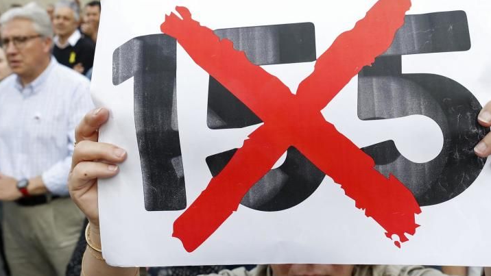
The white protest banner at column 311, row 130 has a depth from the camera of 87 centimetres.
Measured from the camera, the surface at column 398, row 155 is 86 centimetres away.
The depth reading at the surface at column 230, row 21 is 89 centimetres.
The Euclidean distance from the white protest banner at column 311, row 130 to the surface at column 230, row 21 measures 15 centimetres.
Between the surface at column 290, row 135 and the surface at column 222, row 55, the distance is 11 centimetres.
